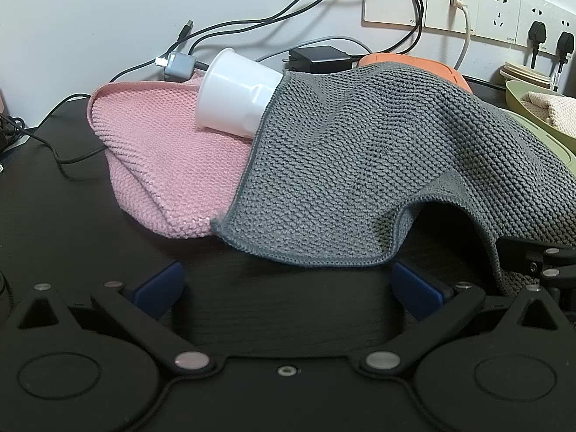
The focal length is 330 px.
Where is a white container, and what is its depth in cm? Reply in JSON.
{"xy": [237, 90], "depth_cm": 20.8}
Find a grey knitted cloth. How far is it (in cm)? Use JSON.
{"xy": [351, 153], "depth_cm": 18.6}
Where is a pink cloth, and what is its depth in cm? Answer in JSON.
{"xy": [173, 173], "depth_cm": 18.1}
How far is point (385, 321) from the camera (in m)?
0.136
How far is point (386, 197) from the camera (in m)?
0.172
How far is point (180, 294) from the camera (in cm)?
13.7
